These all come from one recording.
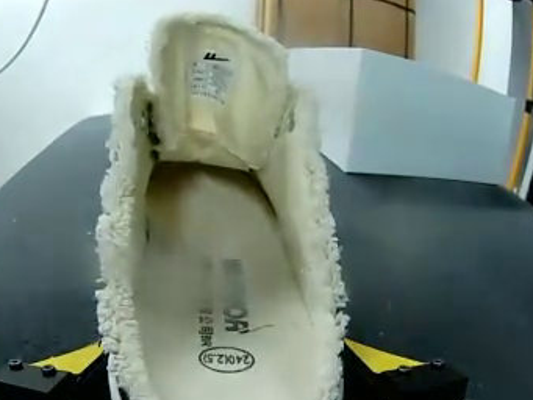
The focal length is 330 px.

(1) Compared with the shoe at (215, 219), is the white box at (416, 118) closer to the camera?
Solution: no
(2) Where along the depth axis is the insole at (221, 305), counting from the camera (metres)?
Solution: around 0.119 m
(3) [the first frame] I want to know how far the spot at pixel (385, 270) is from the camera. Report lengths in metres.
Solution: around 0.197 m
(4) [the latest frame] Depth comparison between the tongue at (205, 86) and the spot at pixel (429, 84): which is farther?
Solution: the spot at pixel (429, 84)
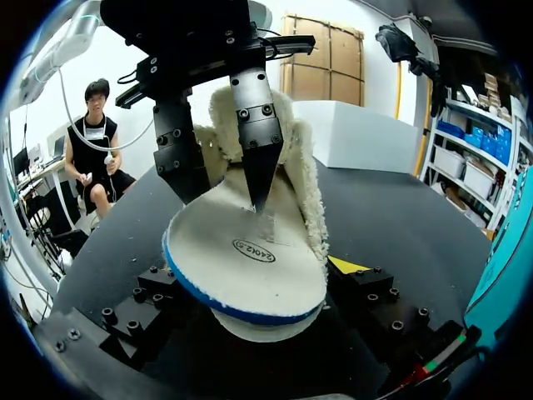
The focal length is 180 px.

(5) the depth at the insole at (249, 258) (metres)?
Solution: around 0.068 m
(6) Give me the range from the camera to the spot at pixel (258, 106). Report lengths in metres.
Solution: around 0.086 m
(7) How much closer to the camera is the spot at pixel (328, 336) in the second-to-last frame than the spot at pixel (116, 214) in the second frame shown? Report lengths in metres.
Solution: 0.088 m
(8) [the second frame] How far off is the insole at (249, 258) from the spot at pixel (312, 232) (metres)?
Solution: around 0.041 m
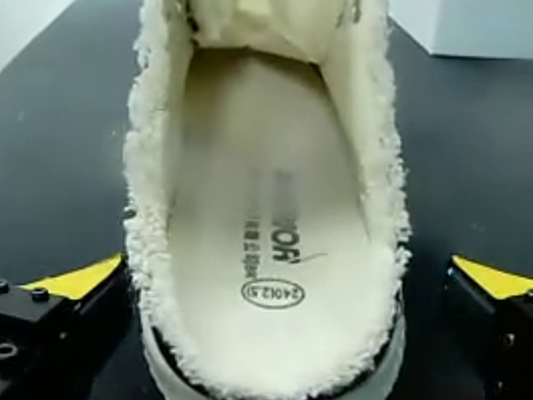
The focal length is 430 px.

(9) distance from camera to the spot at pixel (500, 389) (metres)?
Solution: around 0.075 m
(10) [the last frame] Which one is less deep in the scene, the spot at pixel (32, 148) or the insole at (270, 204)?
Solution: the insole at (270, 204)
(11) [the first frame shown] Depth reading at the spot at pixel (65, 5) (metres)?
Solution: around 1.120 m
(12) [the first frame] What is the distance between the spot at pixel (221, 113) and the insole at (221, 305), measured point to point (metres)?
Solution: around 0.098 m
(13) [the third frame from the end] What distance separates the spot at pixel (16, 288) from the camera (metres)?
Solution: around 0.140 m
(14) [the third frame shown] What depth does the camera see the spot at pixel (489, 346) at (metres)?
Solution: around 0.081 m
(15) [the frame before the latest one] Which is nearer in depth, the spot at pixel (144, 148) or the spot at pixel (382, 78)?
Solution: the spot at pixel (382, 78)
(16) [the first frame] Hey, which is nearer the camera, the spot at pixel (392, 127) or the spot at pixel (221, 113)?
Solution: the spot at pixel (221, 113)
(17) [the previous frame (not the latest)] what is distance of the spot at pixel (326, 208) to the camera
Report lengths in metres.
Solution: around 0.212 m
